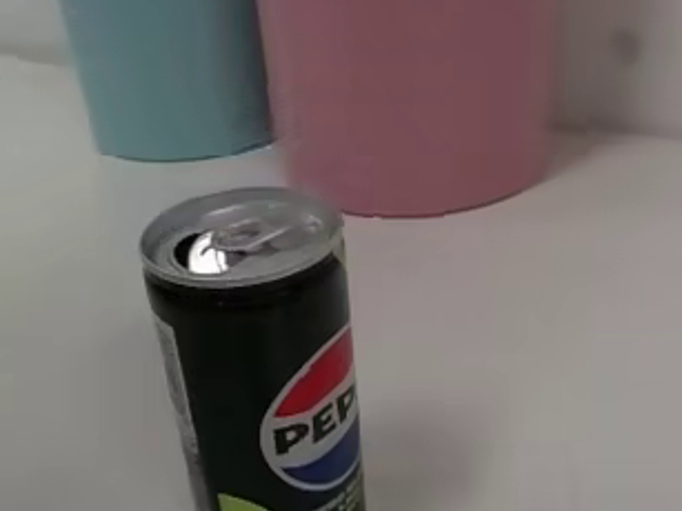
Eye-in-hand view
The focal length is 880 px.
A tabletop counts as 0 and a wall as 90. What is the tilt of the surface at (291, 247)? Approx. 4°
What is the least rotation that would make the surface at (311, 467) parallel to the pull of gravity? Approx. 2°
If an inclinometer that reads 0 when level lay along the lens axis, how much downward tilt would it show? Approx. 29°
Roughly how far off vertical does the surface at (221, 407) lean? Approx. 1°
